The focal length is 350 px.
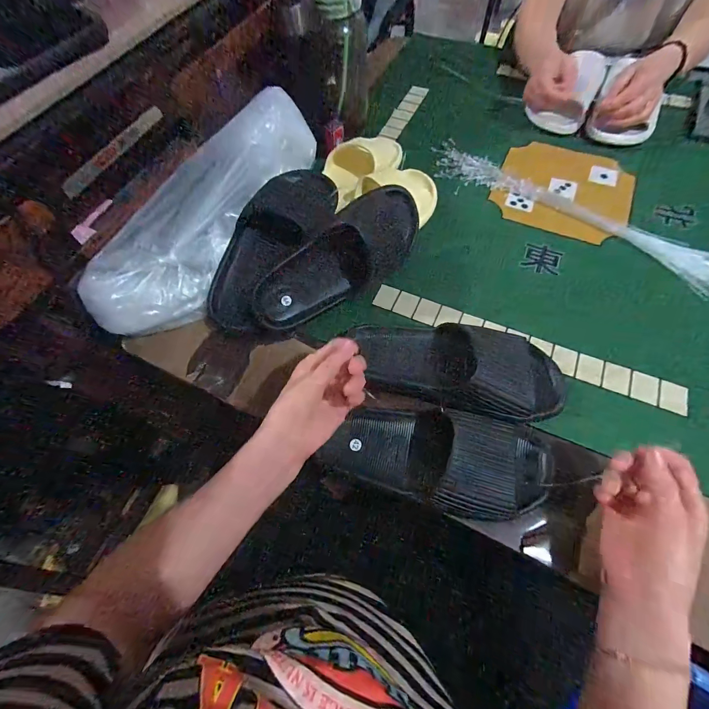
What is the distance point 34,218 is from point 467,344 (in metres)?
0.474

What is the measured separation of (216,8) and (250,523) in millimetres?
617

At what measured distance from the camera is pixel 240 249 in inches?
18.80

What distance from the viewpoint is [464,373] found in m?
0.430

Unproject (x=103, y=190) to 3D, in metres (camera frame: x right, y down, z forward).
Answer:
(-0.279, -0.182, 0.385)

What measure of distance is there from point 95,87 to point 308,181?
0.847 ft

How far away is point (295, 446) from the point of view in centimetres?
33.3

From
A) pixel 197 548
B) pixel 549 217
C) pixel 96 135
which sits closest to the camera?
pixel 197 548

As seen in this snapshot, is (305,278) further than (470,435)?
Yes

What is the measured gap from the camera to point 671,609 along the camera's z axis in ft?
0.893

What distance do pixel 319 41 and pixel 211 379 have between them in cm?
56.5

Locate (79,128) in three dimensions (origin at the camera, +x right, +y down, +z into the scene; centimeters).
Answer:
(-27.1, -22.2, 34.1)

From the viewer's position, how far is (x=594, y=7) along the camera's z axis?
29.61 inches

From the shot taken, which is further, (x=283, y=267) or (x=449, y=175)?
(x=449, y=175)

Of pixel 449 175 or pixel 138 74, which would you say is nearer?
pixel 138 74

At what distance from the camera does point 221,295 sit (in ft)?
1.554

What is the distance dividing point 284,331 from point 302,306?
44 millimetres

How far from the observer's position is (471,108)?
73.9 cm

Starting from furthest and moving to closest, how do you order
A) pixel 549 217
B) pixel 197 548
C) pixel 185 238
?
pixel 549 217, pixel 185 238, pixel 197 548

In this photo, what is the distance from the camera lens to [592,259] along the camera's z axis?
1.745ft

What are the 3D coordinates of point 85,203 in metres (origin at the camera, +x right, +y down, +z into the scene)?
(-0.289, -0.162, 0.373)

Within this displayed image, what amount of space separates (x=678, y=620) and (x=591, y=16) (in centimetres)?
110.7

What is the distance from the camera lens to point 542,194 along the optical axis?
0.598 m
